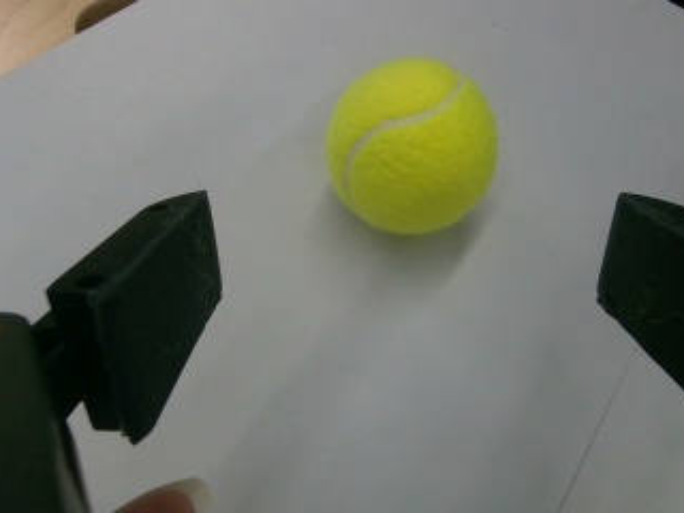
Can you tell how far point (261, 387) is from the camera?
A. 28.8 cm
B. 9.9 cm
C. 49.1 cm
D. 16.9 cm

D

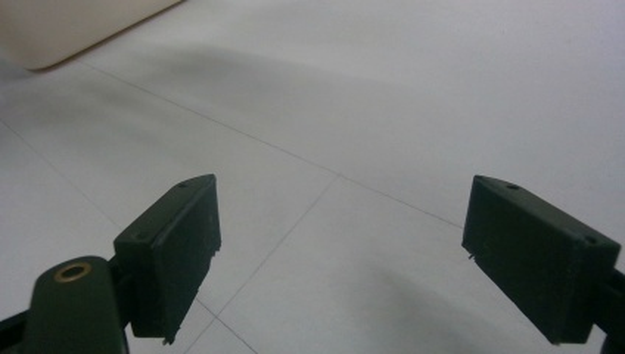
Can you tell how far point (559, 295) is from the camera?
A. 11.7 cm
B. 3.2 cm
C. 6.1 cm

C

